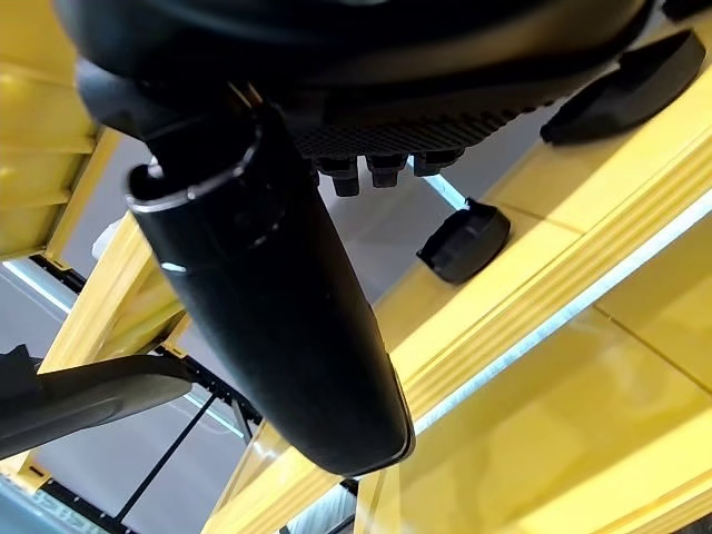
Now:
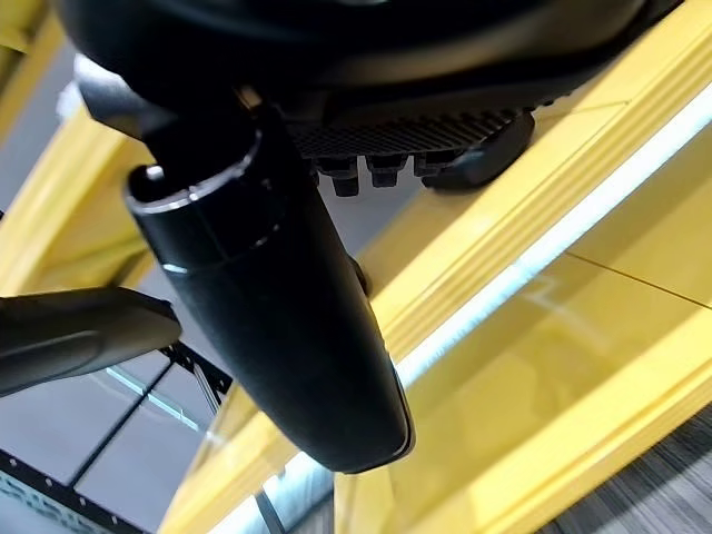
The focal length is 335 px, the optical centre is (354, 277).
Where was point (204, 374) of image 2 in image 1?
[239, 407]
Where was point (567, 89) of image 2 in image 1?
on the gripper
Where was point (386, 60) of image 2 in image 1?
on the gripper
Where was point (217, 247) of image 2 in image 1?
on the gripper
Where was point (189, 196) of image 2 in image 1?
on the gripper
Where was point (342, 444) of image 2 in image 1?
on the gripper
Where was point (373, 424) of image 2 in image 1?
on the gripper
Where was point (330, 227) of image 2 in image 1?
on the gripper
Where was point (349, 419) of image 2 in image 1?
on the gripper
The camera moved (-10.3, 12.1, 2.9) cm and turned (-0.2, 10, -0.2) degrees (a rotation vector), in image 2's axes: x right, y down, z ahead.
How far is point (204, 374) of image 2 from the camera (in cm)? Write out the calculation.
Same point in image 1: (239, 407)
Lens distortion: small
With the camera's turn undone = (239, 407) rotated by (0.2, -10, 0.2) degrees = (168, 416)
Disparity in y = 416 - 374 = 42 px
Pixels from centre = 416 - 277 = 139 px
Depth = (focal length * move down - pixels from centre * move ahead) / disparity = (335 * 12.1 - 139 * 2.9) / 42 = (4053.5 - 403.1) / 42 = 3650.4 / 42 = 86.9 cm
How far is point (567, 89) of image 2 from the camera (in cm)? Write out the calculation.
Same point in image 1: it moves with the camera, so can't triangulate
Depth by eye ≈ 5.5 cm
